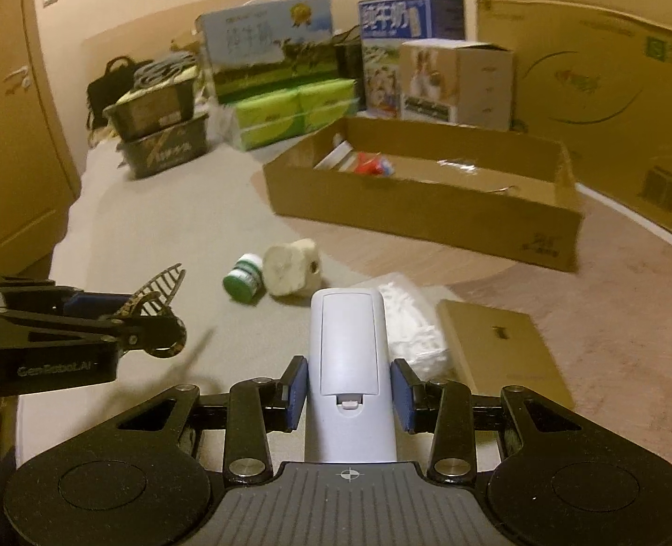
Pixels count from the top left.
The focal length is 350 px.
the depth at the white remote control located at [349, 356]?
Seen from the camera, the white remote control located at [349, 356] lies at a depth of 14 centimetres.

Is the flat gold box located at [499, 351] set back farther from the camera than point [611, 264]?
no

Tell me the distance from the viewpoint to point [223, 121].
The estimated depth of point [223, 121] from the camera is 67 centimetres.

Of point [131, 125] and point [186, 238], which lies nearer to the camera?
Depth-wise, of point [131, 125] and point [186, 238], the nearer is point [186, 238].

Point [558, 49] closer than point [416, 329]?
no

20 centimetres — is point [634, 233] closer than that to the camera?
no

